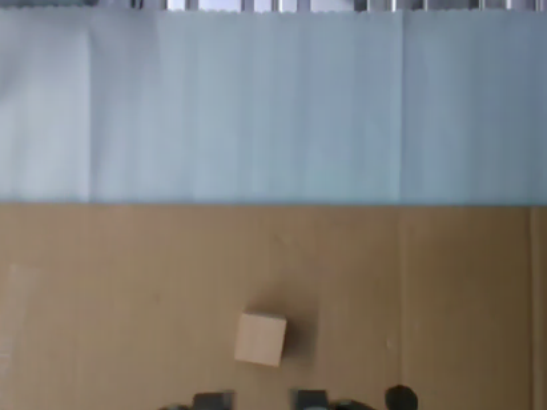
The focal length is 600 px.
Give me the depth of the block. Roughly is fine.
379 mm
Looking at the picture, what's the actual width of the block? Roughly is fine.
29 mm
